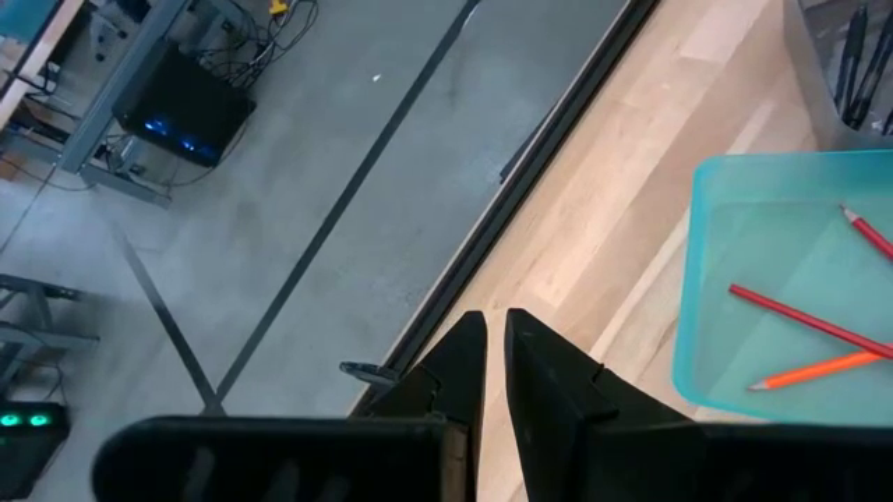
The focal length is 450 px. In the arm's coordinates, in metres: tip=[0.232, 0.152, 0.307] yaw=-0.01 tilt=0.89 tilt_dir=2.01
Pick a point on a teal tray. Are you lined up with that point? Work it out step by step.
Teal tray: pixel (776, 243)
Going straight down, the gripper lands at: (652, 422)
Gap right in the image ≈ 0.120 m
Gap up in the image ≈ 0.133 m
Image right, in the arm's axes = (cos(yaw), sin(yaw)) = (cos(-0.01), sin(-0.01)) = (1.000, -0.010)
Image up, in the arm's axes = (-sin(yaw), cos(yaw)) = (0.010, 1.000)
Move = gap right · image right + gap up · image up = 0.120 · (1.000, -0.010) + 0.133 · (0.010, 1.000) = (0.121, 0.132) m
Target = tip + move = (0.232, 0.152) + (0.121, 0.132) = (0.353, 0.284) m
Distance to move = √(0.121² + 0.132²) = 0.179 m
Lined up (within 0.02 m)? 0.179 ≥ 0.02, so no
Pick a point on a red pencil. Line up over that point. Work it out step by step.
Red pencil: pixel (867, 343)
Going straight down, the gripper lands at: (652, 422)
Gap right in the image ≈ 0.151 m
Gap up in the image ≈ 0.046 m
Image right, in the arm's axes = (cos(yaw), sin(yaw)) = (cos(-0.01), sin(-0.01)) = (1.000, -0.010)
Image up, in the arm's axes = (-sin(yaw), cos(yaw)) = (0.010, 1.000)
Move = gap right · image right + gap up · image up = 0.151 · (1.000, -0.010) + 0.046 · (0.010, 1.000) = (0.151, 0.044) m
Target = tip + move = (0.232, 0.152) + (0.151, 0.044) = (0.383, 0.196) m
Distance to move = √(0.151² + 0.044²) = 0.157 m
Lined up to begin with (within 0.02 m)? 0.157 ≥ 0.02, so no
